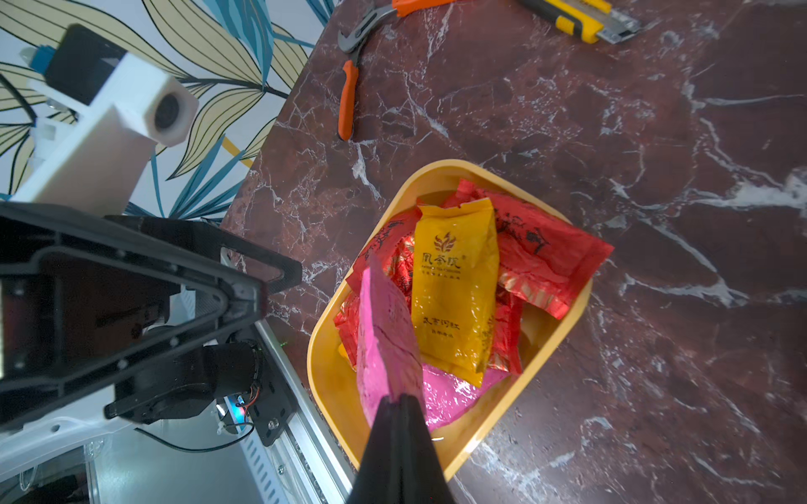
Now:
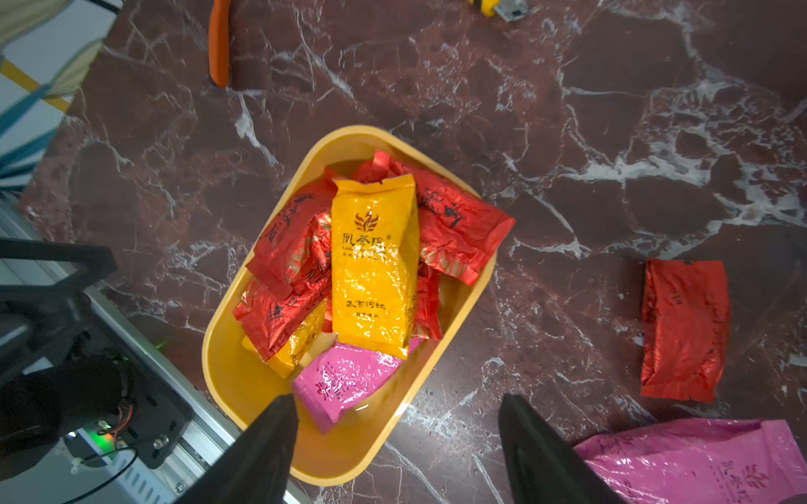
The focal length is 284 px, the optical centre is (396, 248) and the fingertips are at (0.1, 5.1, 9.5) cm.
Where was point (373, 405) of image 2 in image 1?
[449, 438]
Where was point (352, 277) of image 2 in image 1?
[428, 294]
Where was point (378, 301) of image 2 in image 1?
[453, 321]
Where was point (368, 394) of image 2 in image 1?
[444, 422]
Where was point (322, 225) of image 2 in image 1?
[408, 247]
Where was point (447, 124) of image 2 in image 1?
[542, 154]
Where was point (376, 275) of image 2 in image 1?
[451, 294]
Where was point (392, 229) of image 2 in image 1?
[468, 249]
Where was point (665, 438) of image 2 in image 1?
out of view
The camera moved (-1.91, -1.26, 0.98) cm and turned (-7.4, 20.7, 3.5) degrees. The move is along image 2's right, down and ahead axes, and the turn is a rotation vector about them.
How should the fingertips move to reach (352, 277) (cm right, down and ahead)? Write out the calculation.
Same point in image 1: (428, 294)
Lens distortion: small
Without the rotation = (428, 294) rotated by (7.4, -20.7, -3.5) degrees = (326, 258)
Shift in x = 326 − 352 = -26 px
Pixels from centre = 326 − 396 = -70 px
Depth = (focal length × move right − pixels from centre × move ahead) / shift = (284 × (-1.91) − (-70) × 0.98) / (-26) = (-542.44 − (-68.6)) / (-26) = -473.84 / (-26) = 18.2 cm
Right of the camera = (x − centre x) × depth / focal length = (352 − 396) × 18.2 / 284 = -2.8 cm
Down from the camera = (y − centre y) × depth / focal length = (277 − 248) × 18.2 / 284 = 1.9 cm
From the fingertips = (right, down, depth) − fingertips = (-2.8, 1.9, 18.2) − (0.1, 5.1, 9.5) = (-2.9, -3.2, 8.7) cm
Between the fingers? no
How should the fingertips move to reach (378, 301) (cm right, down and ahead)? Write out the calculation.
Same point in image 1: (453, 321)
Lens distortion: small
Without the rotation = (453, 321) rotated by (7.4, -20.7, -3.5) degrees = (352, 282)
Shift in x = 352 − 378 = -26 px
Pixels from centre = 352 − 396 = -44 px
Depth = (focal length × move right − pixels from centre × move ahead) / shift = (284 × (-1.91) − (-44) × 0.98) / (-26) = (-542.44 − (-43.12)) / (-26) = -499.32 / (-26) = 19.2 cm
Right of the camera ≈ -1.2 cm
Down from the camera ≈ 3.4 cm
From the fingertips = (right, down, depth) − fingertips = (-1.2, 3.4, 19.2) − (0.1, 5.1, 9.5) = (-1.3, -1.7, 9.7) cm
Between the fingers? no
